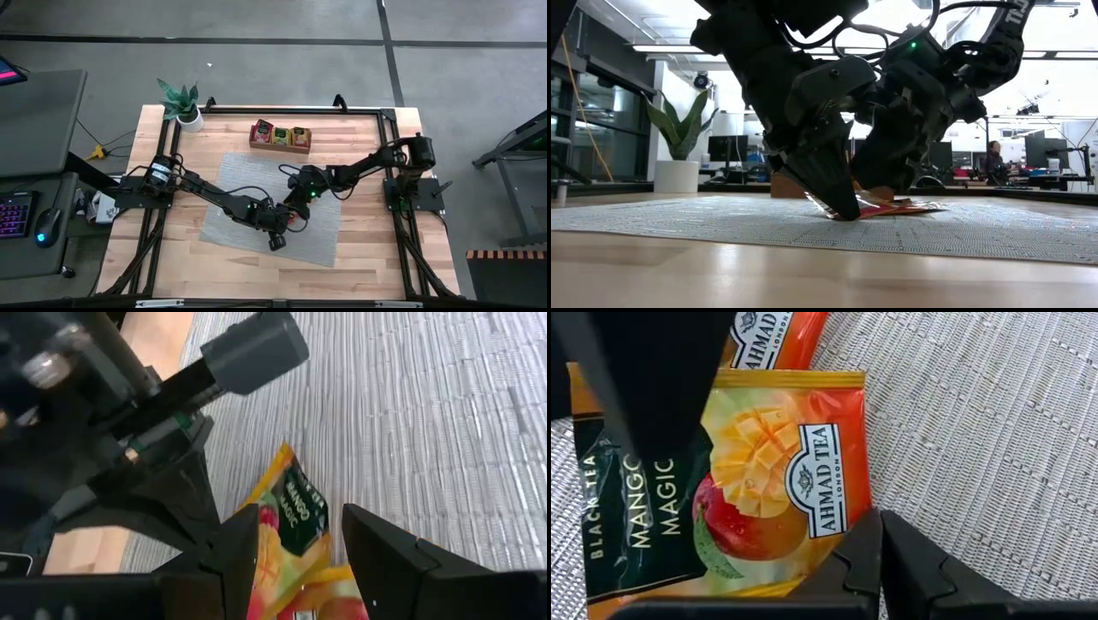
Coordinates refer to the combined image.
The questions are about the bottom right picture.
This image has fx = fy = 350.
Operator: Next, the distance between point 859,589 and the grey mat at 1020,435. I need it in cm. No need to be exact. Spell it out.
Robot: Eleven centimetres
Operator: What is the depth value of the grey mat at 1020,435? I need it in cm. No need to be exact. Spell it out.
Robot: Thirteen centimetres
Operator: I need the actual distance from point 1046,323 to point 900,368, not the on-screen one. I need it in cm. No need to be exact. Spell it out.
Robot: Seven centimetres
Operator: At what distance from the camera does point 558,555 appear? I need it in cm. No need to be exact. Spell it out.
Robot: Eleven centimetres
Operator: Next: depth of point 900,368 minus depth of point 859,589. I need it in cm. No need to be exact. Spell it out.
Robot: Seven centimetres
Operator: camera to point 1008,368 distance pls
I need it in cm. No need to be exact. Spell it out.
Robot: Thirteen centimetres
